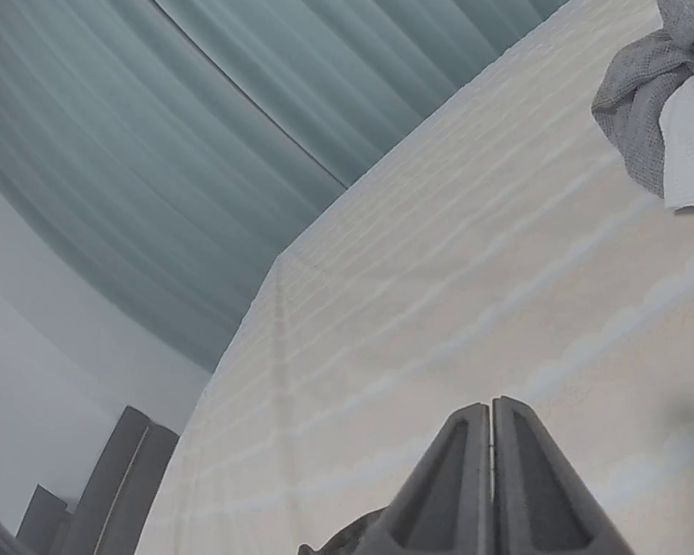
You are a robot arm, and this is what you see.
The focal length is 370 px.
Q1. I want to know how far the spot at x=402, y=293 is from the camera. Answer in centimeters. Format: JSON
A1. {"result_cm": 42.1}

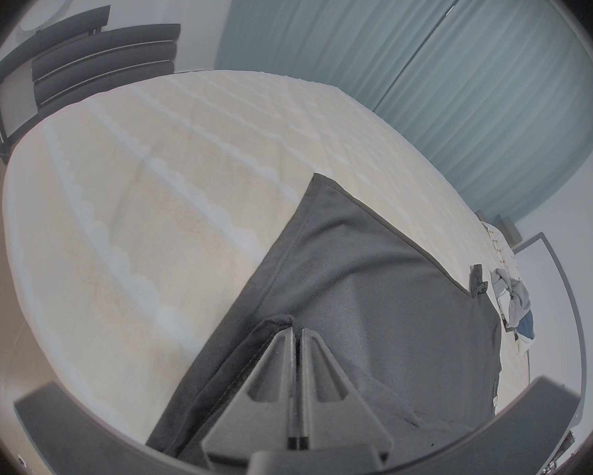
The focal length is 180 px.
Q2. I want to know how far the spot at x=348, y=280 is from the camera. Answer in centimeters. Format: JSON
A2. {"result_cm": 14.8}

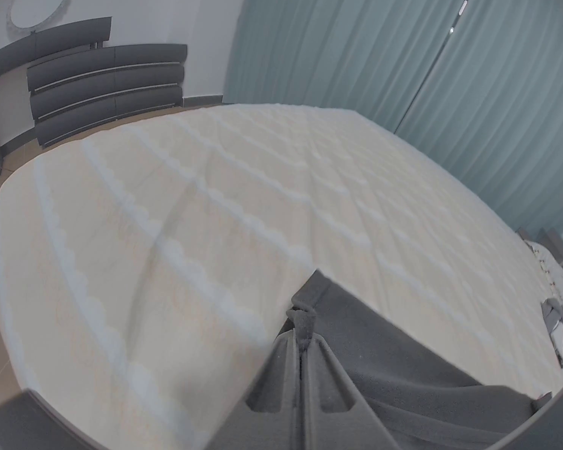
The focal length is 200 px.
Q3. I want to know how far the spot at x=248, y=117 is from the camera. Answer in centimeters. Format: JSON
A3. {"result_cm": 41.9}

